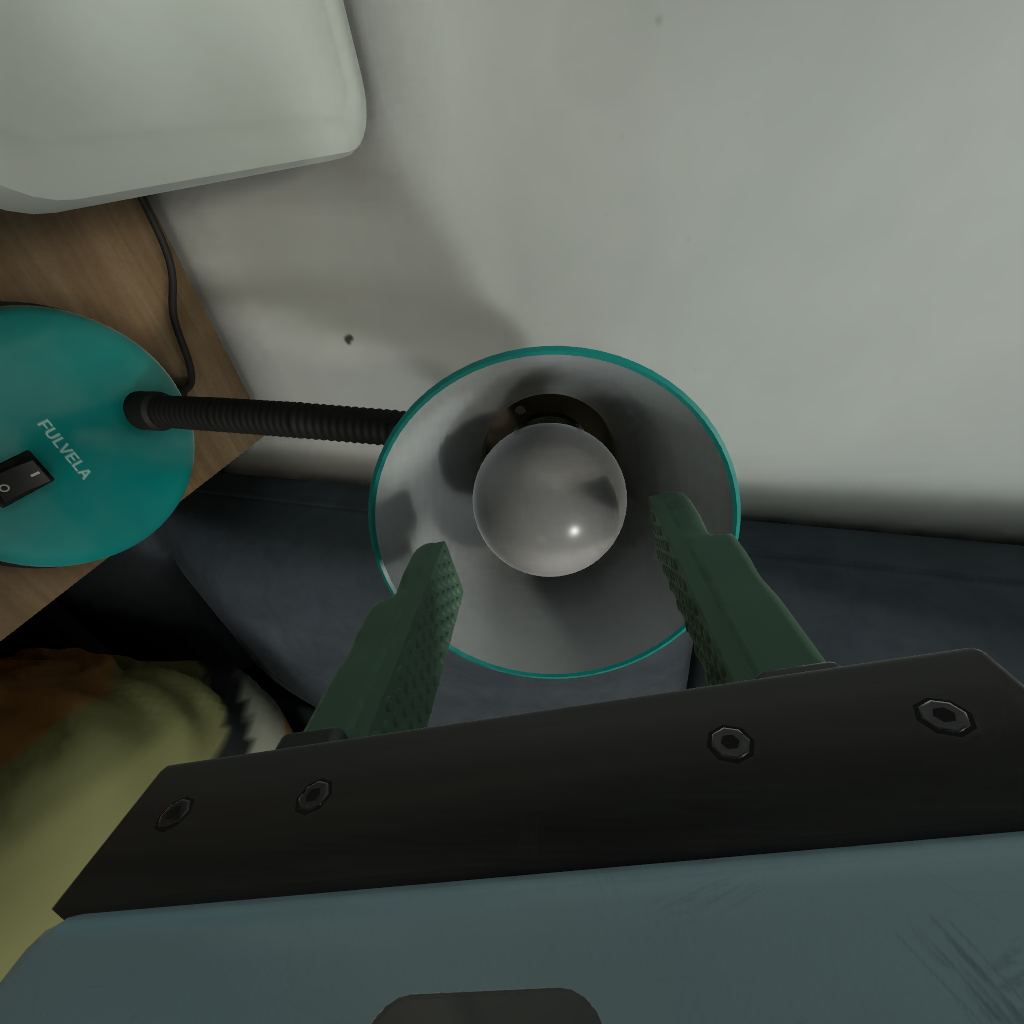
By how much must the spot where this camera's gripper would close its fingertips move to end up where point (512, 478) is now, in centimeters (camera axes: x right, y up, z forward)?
(-1.2, 2.1, 0.3)

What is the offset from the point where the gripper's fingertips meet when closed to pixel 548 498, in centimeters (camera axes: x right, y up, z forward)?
(-0.1, 1.5, -0.2)

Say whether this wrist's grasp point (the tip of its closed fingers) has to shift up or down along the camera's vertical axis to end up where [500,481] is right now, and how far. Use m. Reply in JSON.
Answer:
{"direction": "up", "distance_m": 0.020}

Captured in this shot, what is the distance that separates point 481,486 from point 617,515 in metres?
0.046

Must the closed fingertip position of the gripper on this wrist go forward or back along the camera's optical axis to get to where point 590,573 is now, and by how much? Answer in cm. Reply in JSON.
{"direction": "forward", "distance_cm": 5.2}

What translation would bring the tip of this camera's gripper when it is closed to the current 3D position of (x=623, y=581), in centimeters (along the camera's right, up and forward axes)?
(3.2, -1.6, 4.0)

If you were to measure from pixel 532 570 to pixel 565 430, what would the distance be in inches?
1.90

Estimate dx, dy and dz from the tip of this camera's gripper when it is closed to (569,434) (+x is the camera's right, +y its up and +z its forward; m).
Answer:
(0.007, 0.036, 0.009)

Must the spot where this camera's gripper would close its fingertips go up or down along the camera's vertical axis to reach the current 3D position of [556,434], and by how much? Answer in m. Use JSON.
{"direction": "up", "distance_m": 0.036}

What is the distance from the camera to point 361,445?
382 millimetres

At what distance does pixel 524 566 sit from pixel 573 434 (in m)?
0.047

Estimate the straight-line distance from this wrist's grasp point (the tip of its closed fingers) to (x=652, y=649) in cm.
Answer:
5.2

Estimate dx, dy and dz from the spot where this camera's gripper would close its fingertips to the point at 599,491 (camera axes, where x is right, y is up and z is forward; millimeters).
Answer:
(16, 17, 2)

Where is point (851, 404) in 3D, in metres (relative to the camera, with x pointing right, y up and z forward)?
(0.174, 0.055, 0.252)

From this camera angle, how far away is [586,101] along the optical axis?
20.8 cm

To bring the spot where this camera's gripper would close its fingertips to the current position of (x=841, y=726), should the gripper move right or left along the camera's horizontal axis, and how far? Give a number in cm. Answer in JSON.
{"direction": "right", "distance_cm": 2.3}

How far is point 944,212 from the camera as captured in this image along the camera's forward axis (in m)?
0.196

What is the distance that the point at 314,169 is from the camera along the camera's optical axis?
26.1 cm

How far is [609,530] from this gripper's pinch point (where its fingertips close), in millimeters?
22

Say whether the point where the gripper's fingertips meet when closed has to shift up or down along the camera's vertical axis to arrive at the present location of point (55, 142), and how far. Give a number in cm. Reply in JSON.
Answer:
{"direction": "up", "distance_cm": 10.3}
